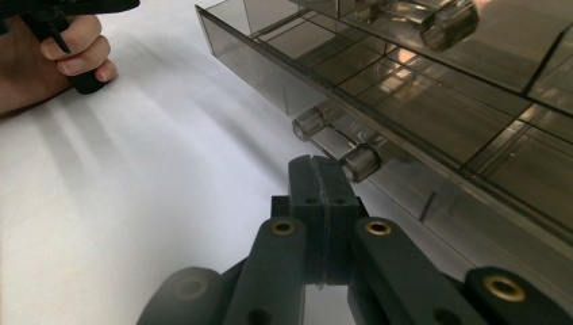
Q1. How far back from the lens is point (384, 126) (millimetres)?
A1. 78

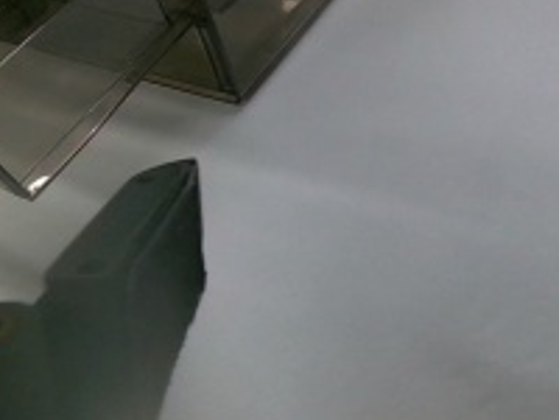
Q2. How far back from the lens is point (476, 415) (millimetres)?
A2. 131

